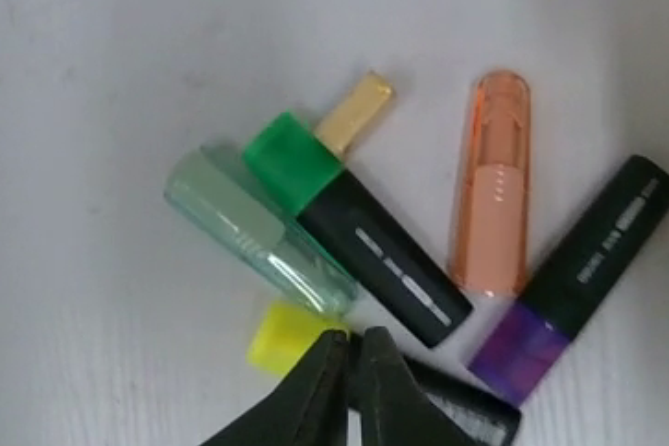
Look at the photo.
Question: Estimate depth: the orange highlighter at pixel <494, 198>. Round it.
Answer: around 27 cm

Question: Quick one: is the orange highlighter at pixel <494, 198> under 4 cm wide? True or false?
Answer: true

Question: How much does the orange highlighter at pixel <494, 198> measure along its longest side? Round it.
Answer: around 8 cm

